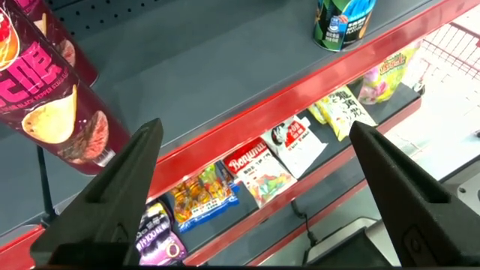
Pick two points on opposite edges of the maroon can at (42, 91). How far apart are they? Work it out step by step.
Actual span: about 6.1 cm
Edges: (6, 123), (71, 66)
Apparent span = sqrt((71 - 6)^2 + (123 - 66)^2) = 86 px
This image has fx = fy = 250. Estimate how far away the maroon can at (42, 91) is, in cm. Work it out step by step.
Depth = focal length * actual span / apparent span = 250 * 6.1 / 86 = 17.7 cm
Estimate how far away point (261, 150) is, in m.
0.659
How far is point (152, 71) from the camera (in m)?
0.338
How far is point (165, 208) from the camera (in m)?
0.618
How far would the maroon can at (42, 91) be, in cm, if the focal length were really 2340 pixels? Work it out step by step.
Depth = focal length * actual span / apparent span = 2340 * 6.1 / 86 = 166.0 cm
